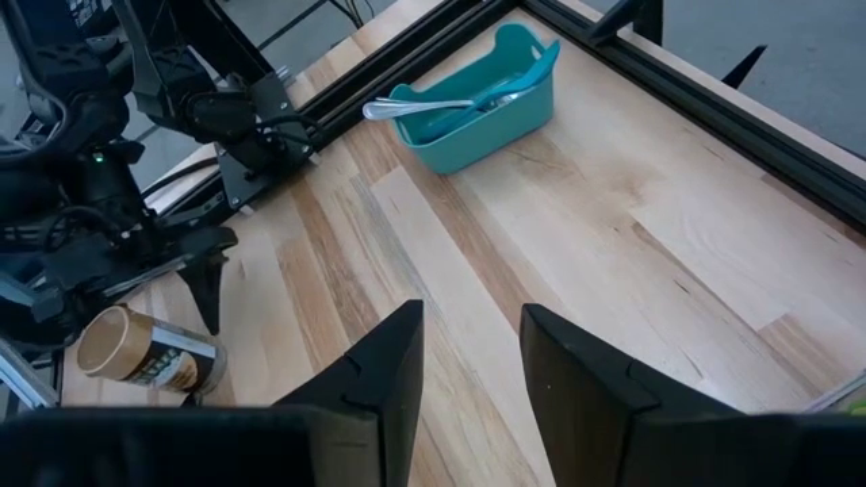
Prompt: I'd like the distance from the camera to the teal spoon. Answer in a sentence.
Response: It's 43.5 cm away.

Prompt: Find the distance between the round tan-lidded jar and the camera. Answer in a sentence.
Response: It's roughly 37.0 cm from the lens.

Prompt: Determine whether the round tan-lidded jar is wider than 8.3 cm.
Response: no

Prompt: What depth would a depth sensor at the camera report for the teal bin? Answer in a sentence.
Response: It's 40.9 cm away.

